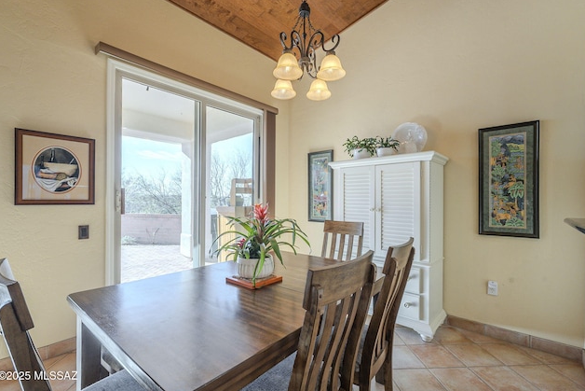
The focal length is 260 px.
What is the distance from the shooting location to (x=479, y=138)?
2.41m

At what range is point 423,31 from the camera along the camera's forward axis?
9.07 ft

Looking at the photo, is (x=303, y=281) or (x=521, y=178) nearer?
(x=303, y=281)

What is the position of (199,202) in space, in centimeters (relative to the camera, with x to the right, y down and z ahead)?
(-102, 8, 292)

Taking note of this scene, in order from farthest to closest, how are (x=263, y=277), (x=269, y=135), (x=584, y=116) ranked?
1. (x=269, y=135)
2. (x=584, y=116)
3. (x=263, y=277)

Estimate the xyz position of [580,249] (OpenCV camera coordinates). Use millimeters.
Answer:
(2234, 418, 2040)

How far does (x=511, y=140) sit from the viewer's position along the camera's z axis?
7.39ft

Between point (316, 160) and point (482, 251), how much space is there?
208 centimetres

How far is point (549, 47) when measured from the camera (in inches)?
84.7

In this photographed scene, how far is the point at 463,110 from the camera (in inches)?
99.5

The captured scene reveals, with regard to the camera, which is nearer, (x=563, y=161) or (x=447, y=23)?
(x=563, y=161)

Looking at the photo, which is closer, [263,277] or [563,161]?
[263,277]

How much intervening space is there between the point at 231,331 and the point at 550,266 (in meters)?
2.61

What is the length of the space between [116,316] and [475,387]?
2.15 metres

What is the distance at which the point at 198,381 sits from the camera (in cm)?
69

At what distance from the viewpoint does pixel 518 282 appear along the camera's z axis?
2.27 m

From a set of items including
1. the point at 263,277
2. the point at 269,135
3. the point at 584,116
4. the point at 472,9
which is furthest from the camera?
the point at 269,135

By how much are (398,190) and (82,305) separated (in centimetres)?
237

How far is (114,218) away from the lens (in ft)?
7.30

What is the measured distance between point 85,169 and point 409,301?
2.92 meters

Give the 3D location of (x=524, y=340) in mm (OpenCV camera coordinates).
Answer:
(1956, 1215, 2222)

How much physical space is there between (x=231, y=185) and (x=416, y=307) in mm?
2374

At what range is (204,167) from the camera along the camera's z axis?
2.95 m
